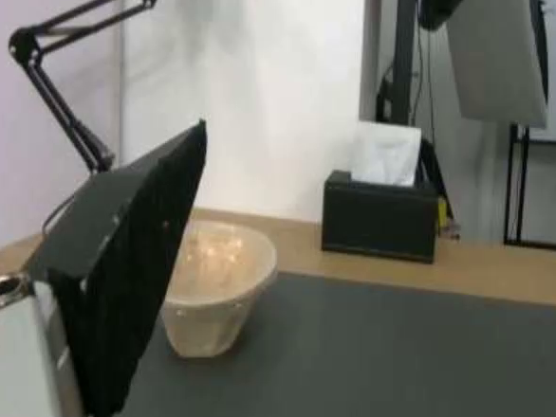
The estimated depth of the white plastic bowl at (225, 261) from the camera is 59.5cm.
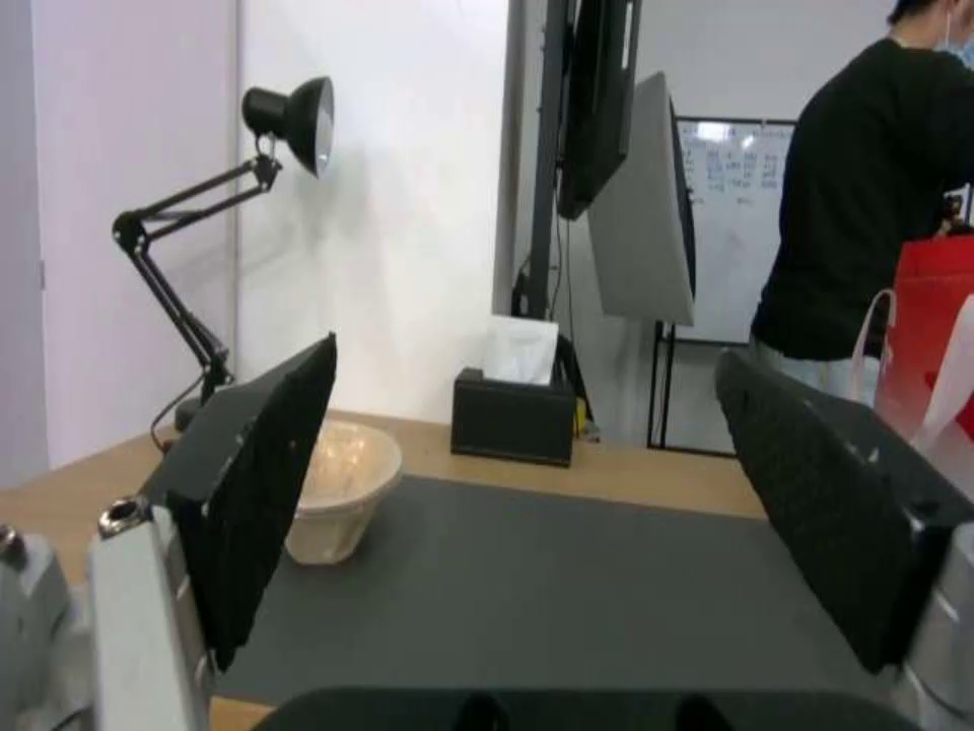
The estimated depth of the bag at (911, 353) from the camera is 46.7cm.
